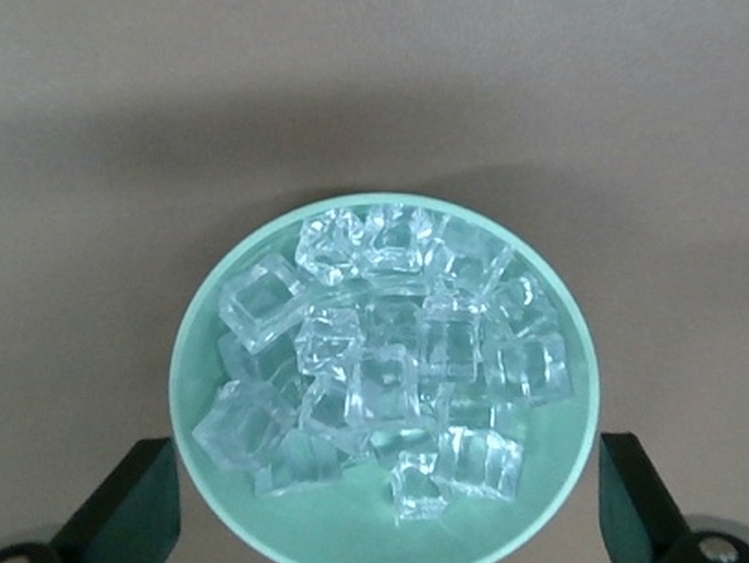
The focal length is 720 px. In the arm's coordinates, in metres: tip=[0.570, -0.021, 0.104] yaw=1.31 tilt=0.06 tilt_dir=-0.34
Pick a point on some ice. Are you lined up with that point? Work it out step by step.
Ice: pixel (388, 362)
Where the gripper would land: (402, 328)
Gap right in the image ≈ -0.005 m
Gap up in the image ≈ -0.012 m
Image right, in the arm's axes = (cos(yaw), sin(yaw)) = (cos(1.31), sin(1.31)) = (0.258, 0.966)
Image up, in the arm's axes = (-sin(yaw), cos(yaw)) = (-0.966, 0.258)
Move = gap right × image right + gap up × image up = -0.005 × (0.258, 0.966) + (-0.012) × (-0.966, 0.258) = (0.010, -0.008) m
Goal = tip + move = (0.570, -0.021) + (0.010, -0.008) = (0.580, -0.029) m
Length of the move = √(0.010² + (-0.008)²) = 0.013 m
Lined up (within 0.02 m)? 0.013 < 0.02, so yes
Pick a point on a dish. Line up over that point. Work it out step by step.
Dish: pixel (377, 551)
Where the gripper would land: (402, 328)
Gap right in the image ≈ -0.010 m
Gap up in the image ≈ -0.078 m
Image right, in the arm's axes = (cos(yaw), sin(yaw)) = (cos(1.31), sin(1.31)) = (0.258, 0.966)
Image up, in the arm's axes = (-sin(yaw), cos(yaw)) = (-0.966, 0.258)
Move = gap right × image right + gap up × image up = -0.010 × (0.258, 0.966) + (-0.078) × (-0.966, 0.258) = (0.073, -0.030) m
Goal = tip + move = (0.570, -0.021) + (0.073, -0.030) = (0.643, -0.051) m
Length of the move = √(0.073² + (-0.030)²) = 0.079 m
Lined up before moving (within 0.02 m)? 0.079 ≥ 0.02, so no
